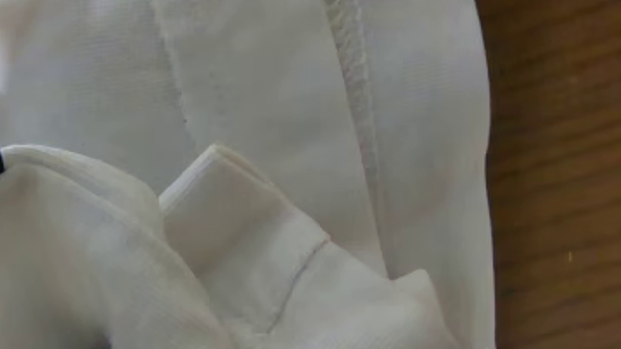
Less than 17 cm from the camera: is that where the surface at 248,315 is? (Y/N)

Y.

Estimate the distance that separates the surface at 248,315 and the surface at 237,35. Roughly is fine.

I'd say 4 cm.

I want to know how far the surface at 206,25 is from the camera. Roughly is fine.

That's 9 cm.

